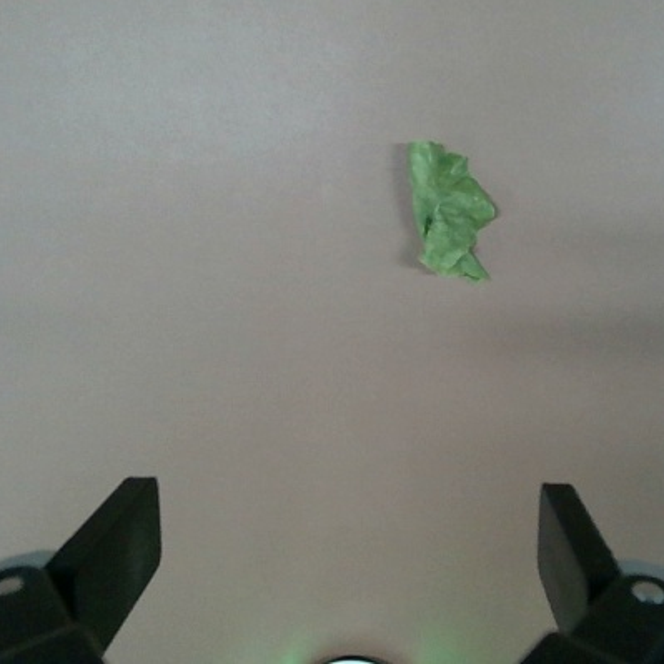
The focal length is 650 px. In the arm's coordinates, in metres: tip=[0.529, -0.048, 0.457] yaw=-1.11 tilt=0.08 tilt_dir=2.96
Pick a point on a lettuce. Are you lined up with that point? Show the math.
Lettuce: pixel (450, 210)
Where the gripper would land: (405, 261)
Gap right in the image ≈ 0.044 m
Gap up in the image ≈ 0.050 m
Image right, in the arm's axes = (cos(yaw), sin(yaw)) = (cos(-1.11), sin(-1.11)) = (0.445, -0.896)
Image up, in the arm's axes = (-sin(yaw), cos(yaw)) = (0.896, 0.445)
Move = gap right × image right + gap up × image up = 0.044 × (0.445, -0.896) + 0.050 × (0.896, 0.445) = (0.064, -0.017) m
Target = tip + move = (0.529, -0.048) + (0.064, -0.017) = (0.593, -0.065) m
Length of the move = √(0.064² + (-0.017)²) = 0.066 m
Lined up (within 0.02 m)? 0.066 ≥ 0.02, so no
